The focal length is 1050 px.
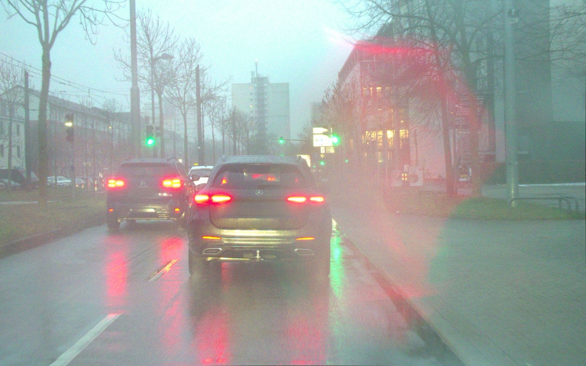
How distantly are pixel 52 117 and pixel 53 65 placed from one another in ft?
4.32

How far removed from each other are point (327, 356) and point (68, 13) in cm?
1685

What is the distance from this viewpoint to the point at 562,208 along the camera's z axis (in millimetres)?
27103

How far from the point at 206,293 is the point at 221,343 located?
0.62 metres

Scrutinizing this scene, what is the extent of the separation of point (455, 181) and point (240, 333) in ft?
81.3

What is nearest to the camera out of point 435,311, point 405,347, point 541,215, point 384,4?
point 435,311

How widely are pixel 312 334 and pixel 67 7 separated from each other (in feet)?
57.4

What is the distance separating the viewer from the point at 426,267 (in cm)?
1482

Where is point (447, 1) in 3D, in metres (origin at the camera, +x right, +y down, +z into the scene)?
(4.75, -5.39, 31.78)

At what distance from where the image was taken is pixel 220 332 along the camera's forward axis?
1259cm

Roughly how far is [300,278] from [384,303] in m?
1.06

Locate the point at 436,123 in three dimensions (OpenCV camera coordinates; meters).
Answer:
(4.43, -1.70, 31.80)

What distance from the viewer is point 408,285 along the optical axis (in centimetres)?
1290

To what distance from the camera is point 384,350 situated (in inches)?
494

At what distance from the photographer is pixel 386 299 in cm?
1258

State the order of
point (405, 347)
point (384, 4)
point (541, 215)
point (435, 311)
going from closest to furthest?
point (435, 311)
point (405, 347)
point (541, 215)
point (384, 4)

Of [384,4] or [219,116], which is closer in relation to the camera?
[219,116]

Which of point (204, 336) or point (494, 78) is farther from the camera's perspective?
point (494, 78)

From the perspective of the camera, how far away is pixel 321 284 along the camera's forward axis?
12.7 metres

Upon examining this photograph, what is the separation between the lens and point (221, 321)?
1263 cm

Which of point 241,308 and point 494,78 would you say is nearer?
point 241,308

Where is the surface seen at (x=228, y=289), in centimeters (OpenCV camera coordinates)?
(-76, 133, 1265)

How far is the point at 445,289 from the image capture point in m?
12.2
